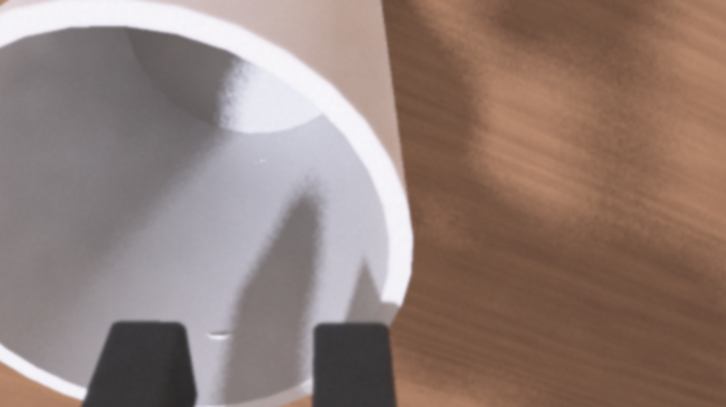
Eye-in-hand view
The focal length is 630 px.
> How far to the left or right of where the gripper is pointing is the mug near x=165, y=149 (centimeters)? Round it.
3 centimeters to the left
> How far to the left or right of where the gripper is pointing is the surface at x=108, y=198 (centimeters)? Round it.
4 centimeters to the left
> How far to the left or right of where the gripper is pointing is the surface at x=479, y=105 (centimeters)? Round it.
6 centimeters to the right
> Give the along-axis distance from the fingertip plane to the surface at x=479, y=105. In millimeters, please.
108 millimeters
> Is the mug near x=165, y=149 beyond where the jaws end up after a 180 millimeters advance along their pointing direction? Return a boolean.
False
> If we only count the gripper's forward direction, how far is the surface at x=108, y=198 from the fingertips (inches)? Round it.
2 inches
